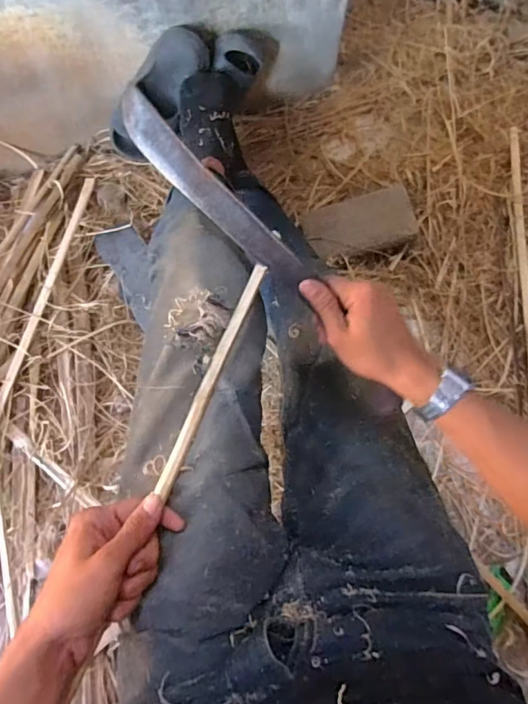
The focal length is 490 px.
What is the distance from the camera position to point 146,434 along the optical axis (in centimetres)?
45.0

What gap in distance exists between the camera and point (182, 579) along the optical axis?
44.1 centimetres

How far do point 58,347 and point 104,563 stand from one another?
0.587m

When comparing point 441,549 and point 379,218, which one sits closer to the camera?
point 441,549

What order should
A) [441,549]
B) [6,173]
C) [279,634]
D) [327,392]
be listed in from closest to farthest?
1. [279,634]
2. [441,549]
3. [327,392]
4. [6,173]

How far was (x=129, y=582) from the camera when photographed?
414 mm

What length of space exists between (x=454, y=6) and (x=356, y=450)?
4.004ft

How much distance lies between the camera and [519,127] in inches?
39.72

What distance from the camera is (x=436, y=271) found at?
93.1 cm

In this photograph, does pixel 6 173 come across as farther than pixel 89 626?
Yes

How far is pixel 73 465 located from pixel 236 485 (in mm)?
482

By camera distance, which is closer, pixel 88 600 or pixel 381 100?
pixel 88 600

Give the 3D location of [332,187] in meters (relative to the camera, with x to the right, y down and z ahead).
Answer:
(0.142, -0.349, 0.999)

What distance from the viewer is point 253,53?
85.3cm

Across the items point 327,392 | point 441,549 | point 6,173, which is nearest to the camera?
point 441,549

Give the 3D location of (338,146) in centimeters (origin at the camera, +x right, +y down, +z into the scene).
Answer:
(16.6, -46.8, 106.6)

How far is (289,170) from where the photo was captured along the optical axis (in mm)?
1016

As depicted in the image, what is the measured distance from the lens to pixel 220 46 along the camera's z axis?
32.80 inches

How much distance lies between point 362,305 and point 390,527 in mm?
221

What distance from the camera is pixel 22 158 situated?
3.307 ft

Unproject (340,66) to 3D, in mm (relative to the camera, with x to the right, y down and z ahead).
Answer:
(179, -677, 1097)

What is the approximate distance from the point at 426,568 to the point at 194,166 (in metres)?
0.434

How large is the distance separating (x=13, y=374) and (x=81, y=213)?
13.37 inches
